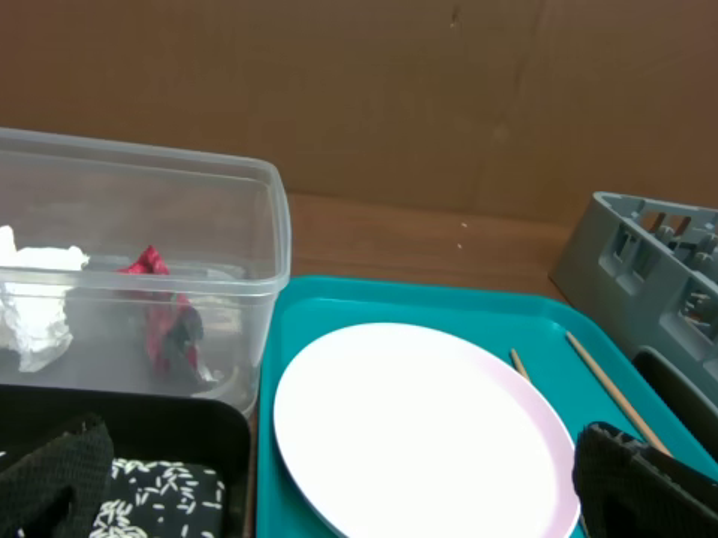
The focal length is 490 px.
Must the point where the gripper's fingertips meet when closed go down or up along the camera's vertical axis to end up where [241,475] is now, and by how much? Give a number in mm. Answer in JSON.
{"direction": "down", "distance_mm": 71}

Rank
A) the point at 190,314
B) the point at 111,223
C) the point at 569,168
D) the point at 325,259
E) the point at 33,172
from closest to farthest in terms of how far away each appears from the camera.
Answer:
1. the point at 190,314
2. the point at 33,172
3. the point at 111,223
4. the point at 325,259
5. the point at 569,168

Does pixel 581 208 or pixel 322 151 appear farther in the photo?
pixel 581 208

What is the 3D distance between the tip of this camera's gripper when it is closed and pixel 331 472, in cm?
18.9

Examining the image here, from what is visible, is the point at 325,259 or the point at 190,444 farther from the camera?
the point at 325,259

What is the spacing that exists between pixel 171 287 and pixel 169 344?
3.5 centimetres

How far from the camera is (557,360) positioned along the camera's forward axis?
0.413 meters

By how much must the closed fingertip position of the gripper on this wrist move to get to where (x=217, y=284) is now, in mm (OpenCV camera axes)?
(-65, -26, 139)

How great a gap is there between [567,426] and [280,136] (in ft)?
1.411

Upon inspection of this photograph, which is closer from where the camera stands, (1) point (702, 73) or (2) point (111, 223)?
(2) point (111, 223)

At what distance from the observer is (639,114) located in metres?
0.639

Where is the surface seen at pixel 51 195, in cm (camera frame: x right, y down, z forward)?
(-23.9, -5.7, 36.8)

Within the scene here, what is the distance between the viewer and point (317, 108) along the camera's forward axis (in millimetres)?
568

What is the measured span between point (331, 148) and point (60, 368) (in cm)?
41.5

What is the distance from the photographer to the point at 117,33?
19.52 inches

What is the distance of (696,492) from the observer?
6.7cm

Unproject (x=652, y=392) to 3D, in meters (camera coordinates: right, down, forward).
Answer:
(0.227, 0.095, 0.378)

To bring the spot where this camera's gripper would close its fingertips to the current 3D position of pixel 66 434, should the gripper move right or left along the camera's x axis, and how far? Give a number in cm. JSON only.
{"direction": "left", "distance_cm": 4.6}

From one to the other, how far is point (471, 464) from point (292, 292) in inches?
7.65

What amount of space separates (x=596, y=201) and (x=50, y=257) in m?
0.502

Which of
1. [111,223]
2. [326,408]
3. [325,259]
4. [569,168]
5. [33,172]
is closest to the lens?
[326,408]

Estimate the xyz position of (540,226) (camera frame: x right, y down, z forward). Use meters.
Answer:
(0.255, -0.060, 0.690)

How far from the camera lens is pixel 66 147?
0.352 metres

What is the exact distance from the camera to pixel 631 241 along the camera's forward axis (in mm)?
455

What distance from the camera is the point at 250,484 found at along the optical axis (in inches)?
10.17

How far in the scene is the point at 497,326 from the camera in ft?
1.442

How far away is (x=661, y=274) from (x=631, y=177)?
0.332 m
